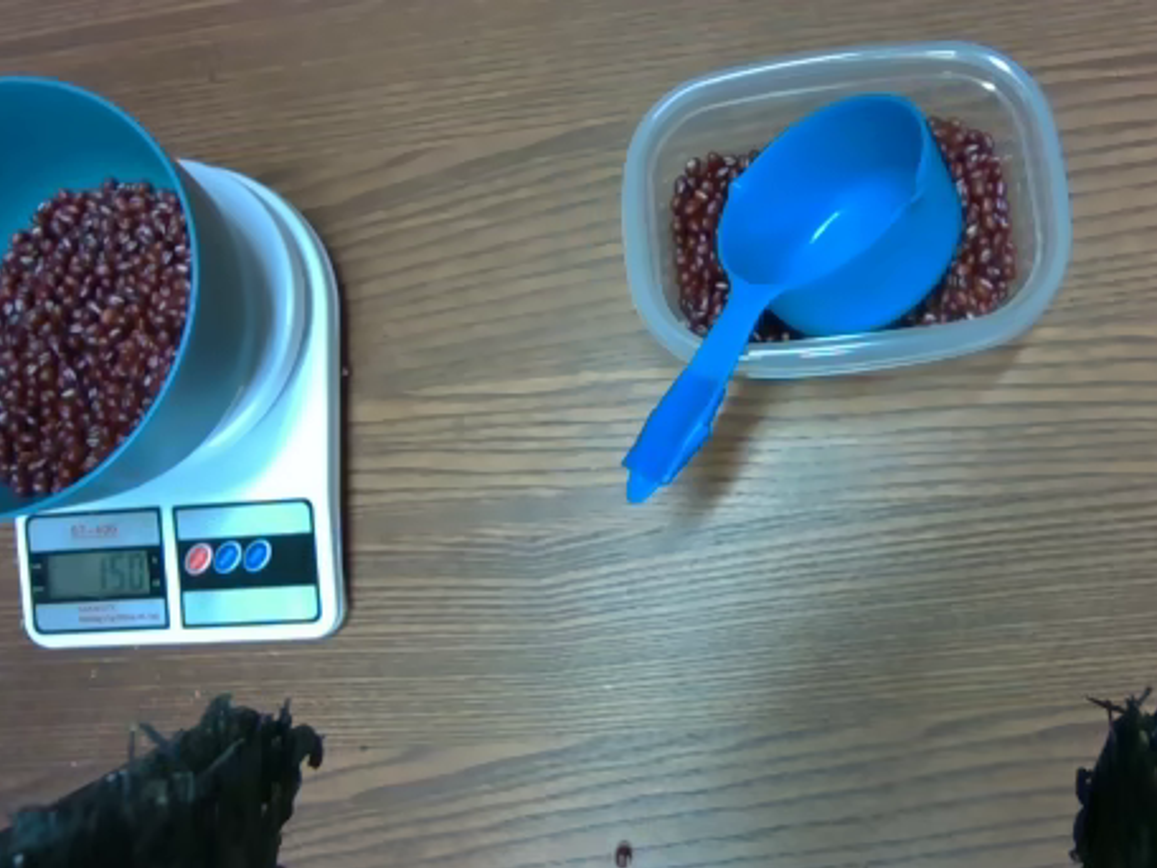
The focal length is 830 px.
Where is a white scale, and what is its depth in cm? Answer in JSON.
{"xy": [196, 559], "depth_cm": 37.0}
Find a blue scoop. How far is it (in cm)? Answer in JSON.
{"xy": [841, 224], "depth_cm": 34.4}
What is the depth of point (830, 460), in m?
0.361
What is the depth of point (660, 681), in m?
0.359
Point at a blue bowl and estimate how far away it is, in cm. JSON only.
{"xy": [11, 138], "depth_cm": 33.0}
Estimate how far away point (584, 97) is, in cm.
39.3
